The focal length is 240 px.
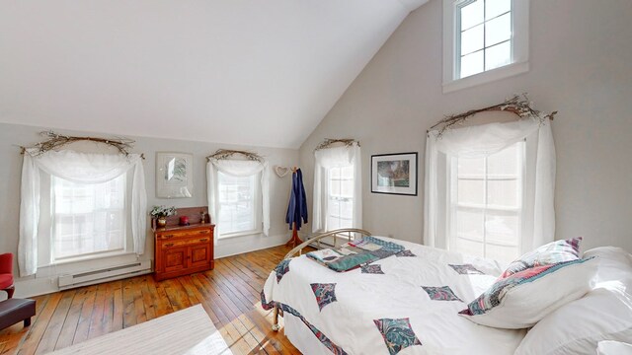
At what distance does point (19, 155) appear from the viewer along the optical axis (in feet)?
9.33

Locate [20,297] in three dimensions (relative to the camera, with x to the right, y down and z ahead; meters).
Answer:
(-3.55, 1.44, 2.85)

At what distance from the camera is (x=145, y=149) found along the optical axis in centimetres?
362

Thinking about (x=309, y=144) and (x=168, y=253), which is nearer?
(x=168, y=253)

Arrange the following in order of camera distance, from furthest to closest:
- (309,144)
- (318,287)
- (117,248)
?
(309,144) > (117,248) > (318,287)

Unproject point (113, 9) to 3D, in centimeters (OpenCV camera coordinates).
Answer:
(-189, -157, 221)

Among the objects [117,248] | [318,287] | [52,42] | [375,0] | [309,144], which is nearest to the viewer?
[318,287]

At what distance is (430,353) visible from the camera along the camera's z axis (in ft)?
3.52

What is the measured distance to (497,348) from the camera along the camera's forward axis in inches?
42.2

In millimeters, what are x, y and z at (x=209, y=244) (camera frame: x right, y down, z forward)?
(-1696, 1065, 3789)

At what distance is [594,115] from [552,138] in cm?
31

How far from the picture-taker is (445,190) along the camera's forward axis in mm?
2885

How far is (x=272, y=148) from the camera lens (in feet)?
16.3

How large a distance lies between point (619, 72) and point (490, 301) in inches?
90.4

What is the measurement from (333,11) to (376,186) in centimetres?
245

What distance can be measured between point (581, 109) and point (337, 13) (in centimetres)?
267

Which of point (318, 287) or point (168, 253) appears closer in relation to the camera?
point (318, 287)

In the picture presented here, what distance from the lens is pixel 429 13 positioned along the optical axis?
307cm

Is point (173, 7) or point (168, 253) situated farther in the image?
point (168, 253)

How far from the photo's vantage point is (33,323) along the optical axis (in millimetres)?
2355

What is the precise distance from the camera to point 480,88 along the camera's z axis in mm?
2654

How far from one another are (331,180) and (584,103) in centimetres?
329

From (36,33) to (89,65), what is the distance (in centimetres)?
42
